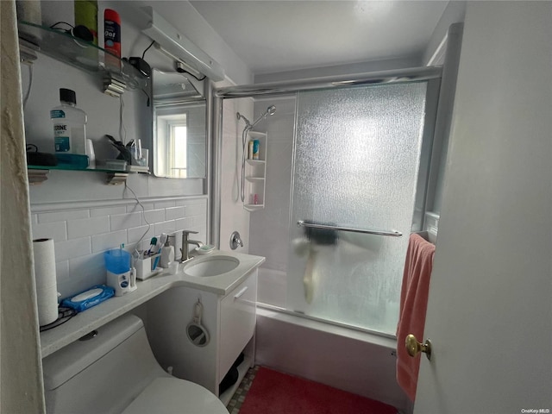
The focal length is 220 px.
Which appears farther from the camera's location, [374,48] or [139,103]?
[374,48]

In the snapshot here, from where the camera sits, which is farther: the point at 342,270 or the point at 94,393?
the point at 342,270

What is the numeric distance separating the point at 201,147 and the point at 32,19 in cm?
96

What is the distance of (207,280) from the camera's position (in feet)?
3.64

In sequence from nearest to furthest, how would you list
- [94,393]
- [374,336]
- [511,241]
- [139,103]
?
[511,241] < [94,393] < [139,103] < [374,336]

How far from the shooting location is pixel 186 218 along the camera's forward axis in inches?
58.6

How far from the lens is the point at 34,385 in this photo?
0.29 metres

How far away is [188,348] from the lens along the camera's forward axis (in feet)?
3.75

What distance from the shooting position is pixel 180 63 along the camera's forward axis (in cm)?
132

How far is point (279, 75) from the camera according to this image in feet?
6.93

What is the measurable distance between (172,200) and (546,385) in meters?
1.47

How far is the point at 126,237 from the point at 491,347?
1.33 m

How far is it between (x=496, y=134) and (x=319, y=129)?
1.21m

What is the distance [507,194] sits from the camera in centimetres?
38

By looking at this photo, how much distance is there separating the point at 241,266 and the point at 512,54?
1290mm

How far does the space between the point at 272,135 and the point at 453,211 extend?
6.89 feet

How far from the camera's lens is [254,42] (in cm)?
170

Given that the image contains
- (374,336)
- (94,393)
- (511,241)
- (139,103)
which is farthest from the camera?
(374,336)

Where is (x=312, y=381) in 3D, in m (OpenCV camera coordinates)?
(0.26, 1.22, 1.54)

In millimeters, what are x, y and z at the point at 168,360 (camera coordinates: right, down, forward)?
(-591, 848, 1207)

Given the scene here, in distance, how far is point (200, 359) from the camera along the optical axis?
1118mm

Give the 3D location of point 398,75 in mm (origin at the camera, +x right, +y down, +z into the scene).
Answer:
(722, -773, 1288)

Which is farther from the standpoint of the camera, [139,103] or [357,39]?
[357,39]
